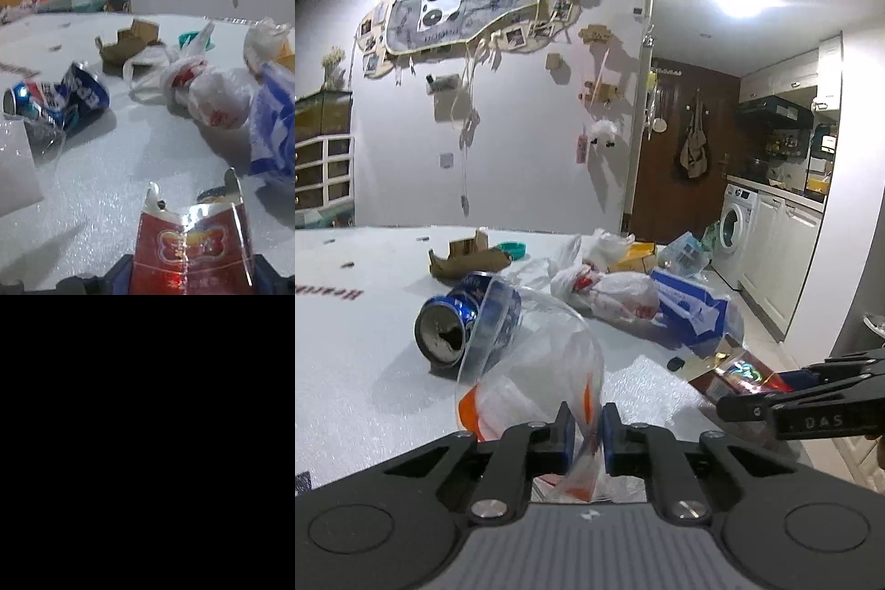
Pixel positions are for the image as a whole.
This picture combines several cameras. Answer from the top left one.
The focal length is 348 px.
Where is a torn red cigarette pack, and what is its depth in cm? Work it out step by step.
Pixel: (192, 263)
Opposite edges: (132, 266), (249, 251)
Size in the image = sqrt((249 - 132)^2 + (266 - 251)^2) = 118 px
True size ≈ 4.5 cm
Depth = focal length * true size / size in the image = 348 * 4.5 / 118 = 13.3 cm
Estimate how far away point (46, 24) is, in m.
0.85
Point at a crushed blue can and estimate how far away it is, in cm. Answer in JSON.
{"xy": [58, 99], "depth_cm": 33.1}
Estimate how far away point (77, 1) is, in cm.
124.6
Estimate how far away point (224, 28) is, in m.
0.59
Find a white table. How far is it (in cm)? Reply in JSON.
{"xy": [95, 198], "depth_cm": 24.4}
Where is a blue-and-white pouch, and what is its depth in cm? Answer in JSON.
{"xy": [290, 138], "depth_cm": 19.6}
